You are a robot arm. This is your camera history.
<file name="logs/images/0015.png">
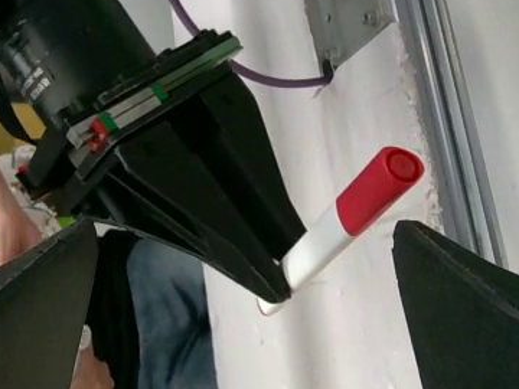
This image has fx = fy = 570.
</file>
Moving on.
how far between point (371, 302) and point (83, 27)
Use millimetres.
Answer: 309mm
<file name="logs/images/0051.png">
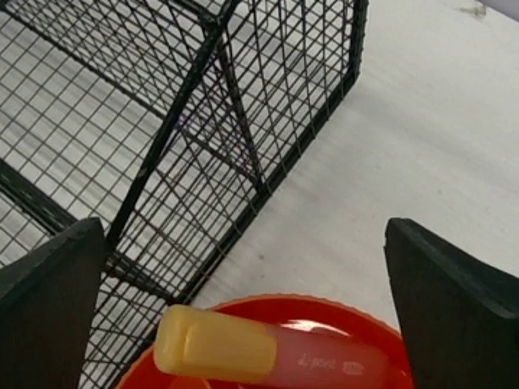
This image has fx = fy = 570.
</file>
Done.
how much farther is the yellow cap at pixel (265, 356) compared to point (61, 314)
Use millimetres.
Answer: 93mm
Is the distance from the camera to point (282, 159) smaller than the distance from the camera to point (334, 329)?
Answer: no
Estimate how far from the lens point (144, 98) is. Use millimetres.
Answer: 359mm
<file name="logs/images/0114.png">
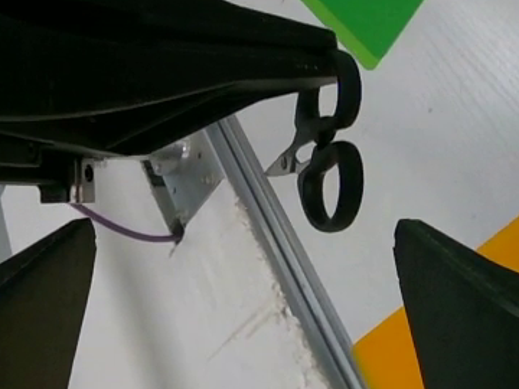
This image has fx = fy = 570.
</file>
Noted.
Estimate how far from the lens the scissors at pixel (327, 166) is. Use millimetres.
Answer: 185mm
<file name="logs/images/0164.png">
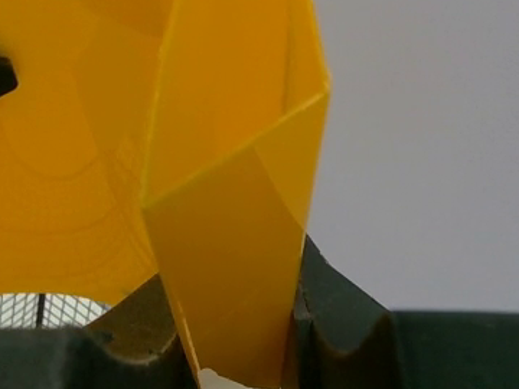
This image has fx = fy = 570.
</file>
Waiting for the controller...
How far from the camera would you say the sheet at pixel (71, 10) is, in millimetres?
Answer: 204mm
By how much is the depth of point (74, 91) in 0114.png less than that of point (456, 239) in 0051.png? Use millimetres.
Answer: 187mm
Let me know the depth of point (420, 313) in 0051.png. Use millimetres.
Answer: 124mm
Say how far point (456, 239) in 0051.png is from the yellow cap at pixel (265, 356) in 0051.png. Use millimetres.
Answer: 153mm
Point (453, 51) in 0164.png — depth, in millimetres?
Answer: 366mm
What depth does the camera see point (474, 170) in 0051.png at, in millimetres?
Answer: 326mm
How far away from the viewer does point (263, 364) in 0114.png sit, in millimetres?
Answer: 517mm
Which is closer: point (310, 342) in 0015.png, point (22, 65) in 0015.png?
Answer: point (22, 65) in 0015.png
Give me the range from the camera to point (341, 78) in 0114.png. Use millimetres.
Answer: 165mm
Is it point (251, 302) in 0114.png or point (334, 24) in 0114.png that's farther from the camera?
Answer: point (251, 302) in 0114.png
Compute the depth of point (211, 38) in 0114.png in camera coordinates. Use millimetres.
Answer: 155mm
